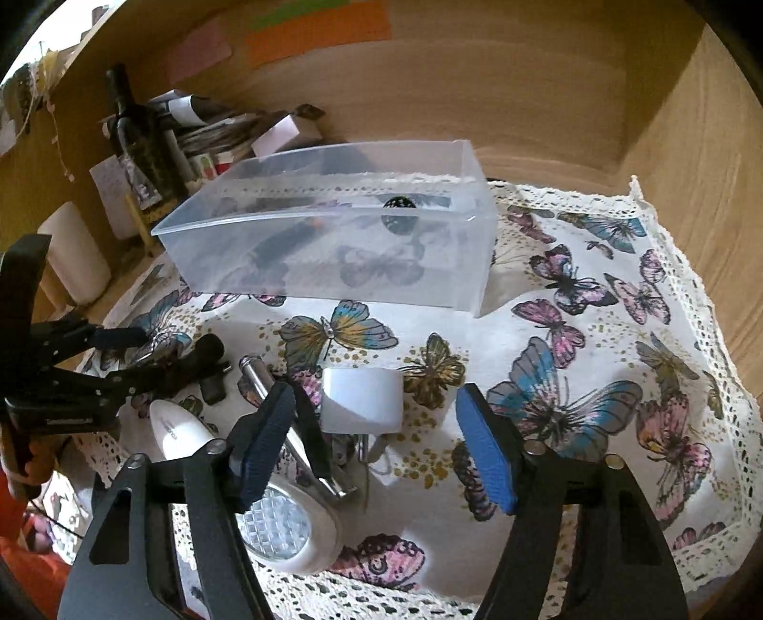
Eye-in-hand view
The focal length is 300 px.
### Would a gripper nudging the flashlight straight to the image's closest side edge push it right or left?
left

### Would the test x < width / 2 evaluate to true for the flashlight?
yes

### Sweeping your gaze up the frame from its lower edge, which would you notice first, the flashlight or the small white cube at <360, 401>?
the flashlight

